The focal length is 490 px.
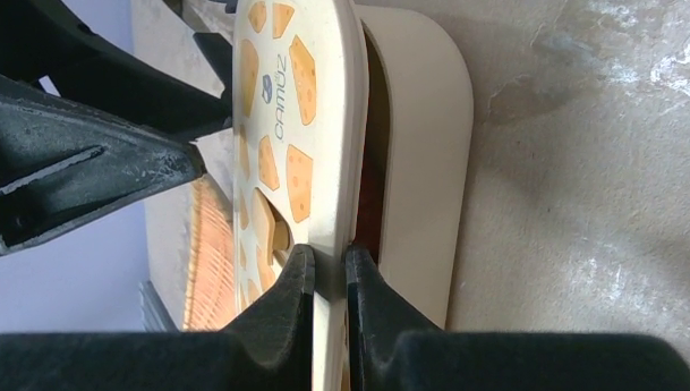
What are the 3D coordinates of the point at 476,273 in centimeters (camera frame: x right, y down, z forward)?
(5.0, 3.0, 19.0)

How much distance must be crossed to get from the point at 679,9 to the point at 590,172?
1.90 inches

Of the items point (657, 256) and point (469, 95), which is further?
point (469, 95)

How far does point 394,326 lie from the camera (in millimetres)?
83

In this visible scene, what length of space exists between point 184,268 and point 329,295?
1.557 feet

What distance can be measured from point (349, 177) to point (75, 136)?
10.8 cm

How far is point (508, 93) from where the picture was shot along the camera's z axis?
0.540 feet

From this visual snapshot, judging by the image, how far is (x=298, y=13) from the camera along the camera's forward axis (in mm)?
137

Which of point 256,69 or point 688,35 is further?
point 256,69

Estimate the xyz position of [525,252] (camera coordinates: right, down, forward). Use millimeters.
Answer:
(62, 19, 171)

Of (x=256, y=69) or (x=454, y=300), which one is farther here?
(x=454, y=300)

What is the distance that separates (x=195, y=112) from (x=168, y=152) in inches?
1.81

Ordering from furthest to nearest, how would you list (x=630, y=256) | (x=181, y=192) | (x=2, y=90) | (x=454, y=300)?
(x=181, y=192) → (x=454, y=300) → (x=2, y=90) → (x=630, y=256)

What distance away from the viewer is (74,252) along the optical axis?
65.4 centimetres

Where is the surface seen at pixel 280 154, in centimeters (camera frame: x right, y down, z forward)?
(-2.1, -1.4, 16.1)

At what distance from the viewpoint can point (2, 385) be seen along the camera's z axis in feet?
0.104

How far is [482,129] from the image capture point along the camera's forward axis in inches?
6.94

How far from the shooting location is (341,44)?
0.122 m

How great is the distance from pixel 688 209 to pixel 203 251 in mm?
350

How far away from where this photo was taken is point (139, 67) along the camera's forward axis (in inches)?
8.39

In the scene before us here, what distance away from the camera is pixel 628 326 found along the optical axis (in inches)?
5.72

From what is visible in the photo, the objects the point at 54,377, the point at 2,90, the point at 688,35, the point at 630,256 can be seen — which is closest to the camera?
the point at 54,377

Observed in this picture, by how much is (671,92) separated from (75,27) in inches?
8.94
